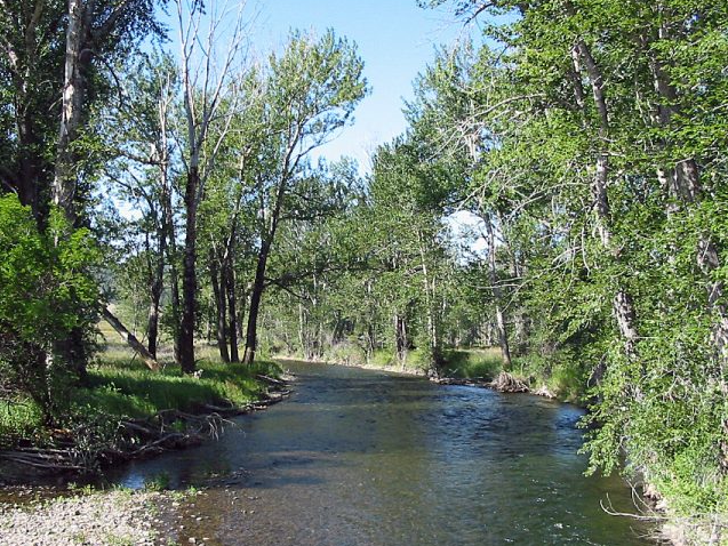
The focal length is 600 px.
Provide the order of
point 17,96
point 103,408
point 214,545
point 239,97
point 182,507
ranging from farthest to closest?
1. point 239,97
2. point 17,96
3. point 103,408
4. point 182,507
5. point 214,545

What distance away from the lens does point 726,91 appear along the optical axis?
8.55m

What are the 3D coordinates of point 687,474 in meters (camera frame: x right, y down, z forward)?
(5.29, 3.30, 9.88)

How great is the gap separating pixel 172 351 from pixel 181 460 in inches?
1284

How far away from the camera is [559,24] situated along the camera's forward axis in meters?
10.4

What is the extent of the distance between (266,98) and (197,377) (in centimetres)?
1481

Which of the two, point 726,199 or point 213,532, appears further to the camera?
point 213,532

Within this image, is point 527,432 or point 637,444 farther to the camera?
point 527,432

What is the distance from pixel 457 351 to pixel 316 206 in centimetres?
1716

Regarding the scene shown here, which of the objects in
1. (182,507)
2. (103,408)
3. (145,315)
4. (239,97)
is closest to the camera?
(182,507)

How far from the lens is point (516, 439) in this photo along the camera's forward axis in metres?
19.3

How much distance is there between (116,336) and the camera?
78.0 meters

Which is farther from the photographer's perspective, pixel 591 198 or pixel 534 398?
pixel 534 398

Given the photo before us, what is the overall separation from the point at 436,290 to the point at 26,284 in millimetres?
33202

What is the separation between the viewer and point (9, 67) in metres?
20.2

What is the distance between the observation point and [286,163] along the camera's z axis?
104 ft

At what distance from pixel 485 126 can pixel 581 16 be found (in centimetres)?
406

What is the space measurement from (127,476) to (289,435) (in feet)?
20.1

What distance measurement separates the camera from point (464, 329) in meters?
53.5

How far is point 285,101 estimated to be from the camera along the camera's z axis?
101 ft

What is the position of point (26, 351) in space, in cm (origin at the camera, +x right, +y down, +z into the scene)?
(-713, 166, 1277)

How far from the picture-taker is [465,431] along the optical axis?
20.8 m

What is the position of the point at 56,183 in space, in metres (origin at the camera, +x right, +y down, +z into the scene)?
(-8.46, -2.47, 16.57)
